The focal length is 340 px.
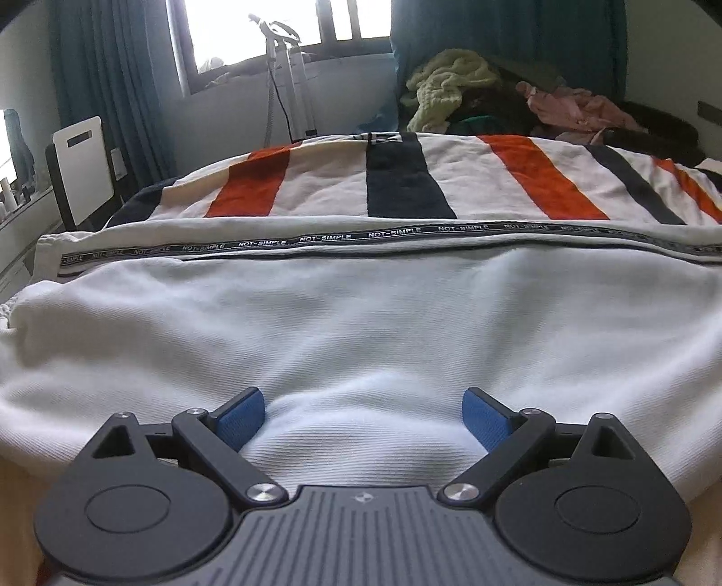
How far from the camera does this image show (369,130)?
1294mm

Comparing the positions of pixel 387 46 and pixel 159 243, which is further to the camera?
pixel 387 46

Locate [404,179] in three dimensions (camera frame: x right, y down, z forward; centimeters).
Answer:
(5.4, -19.0, 44.0)

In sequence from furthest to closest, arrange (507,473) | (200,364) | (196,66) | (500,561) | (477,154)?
1. (196,66)
2. (477,154)
3. (200,364)
4. (507,473)
5. (500,561)

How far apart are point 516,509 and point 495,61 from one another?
167.1 centimetres

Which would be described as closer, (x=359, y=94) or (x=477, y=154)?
(x=477, y=154)

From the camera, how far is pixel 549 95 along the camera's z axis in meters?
0.991

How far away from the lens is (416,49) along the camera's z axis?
1.156m

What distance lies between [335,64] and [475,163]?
127.4 cm

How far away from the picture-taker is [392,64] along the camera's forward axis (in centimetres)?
127.3

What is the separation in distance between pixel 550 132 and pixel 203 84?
1658 millimetres

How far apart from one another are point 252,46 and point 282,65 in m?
0.436

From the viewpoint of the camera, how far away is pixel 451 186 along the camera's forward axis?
41.0 centimetres

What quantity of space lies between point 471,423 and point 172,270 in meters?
0.242

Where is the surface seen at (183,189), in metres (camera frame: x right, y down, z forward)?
(-0.289, -0.202, 0.455)

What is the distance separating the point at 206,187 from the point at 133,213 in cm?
13.5

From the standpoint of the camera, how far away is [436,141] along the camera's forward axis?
52.9cm

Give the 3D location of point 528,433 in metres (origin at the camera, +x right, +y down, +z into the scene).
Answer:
(0.046, 0.034, 0.083)

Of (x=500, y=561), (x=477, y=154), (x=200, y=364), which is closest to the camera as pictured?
(x=500, y=561)

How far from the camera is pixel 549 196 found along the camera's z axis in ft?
1.234

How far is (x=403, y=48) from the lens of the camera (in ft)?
3.765

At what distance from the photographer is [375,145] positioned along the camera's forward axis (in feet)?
1.729

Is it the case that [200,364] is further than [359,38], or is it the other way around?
[359,38]
